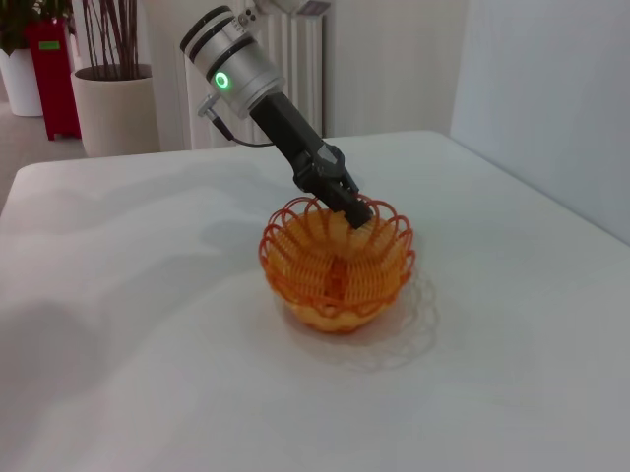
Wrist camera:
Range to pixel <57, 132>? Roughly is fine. About 273 cm from the camera.
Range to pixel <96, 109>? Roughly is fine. About 193 cm from the camera.
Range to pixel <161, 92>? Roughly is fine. About 183 cm from the camera.
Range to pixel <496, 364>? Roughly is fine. About 43 cm from the camera.
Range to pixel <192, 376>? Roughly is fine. About 41 cm from the camera.
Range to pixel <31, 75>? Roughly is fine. About 285 cm from the camera.
